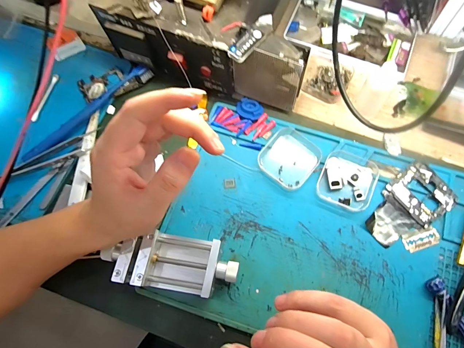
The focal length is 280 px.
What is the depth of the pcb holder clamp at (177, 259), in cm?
29.5
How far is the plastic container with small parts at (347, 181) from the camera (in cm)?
33.4
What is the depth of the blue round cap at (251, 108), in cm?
35.8
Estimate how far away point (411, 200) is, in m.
0.33
